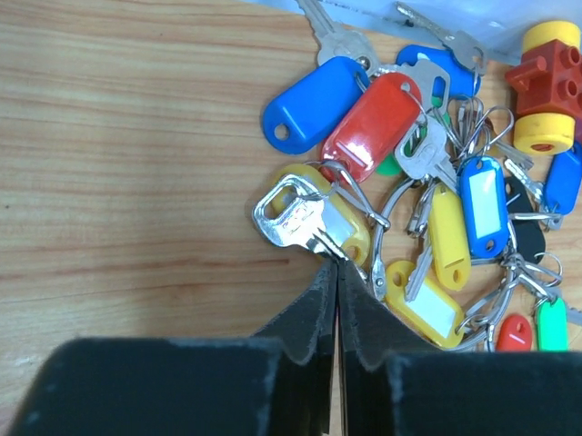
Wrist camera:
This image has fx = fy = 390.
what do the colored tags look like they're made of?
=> Plastic
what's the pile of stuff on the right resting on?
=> It's resting on a wooden surface with visible grain.
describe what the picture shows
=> A dark gripper reaches toward a pile of keys with colorful plastic tags, with a red and yellow toy piece near the top right.
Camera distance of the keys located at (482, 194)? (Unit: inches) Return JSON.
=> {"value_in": 7}
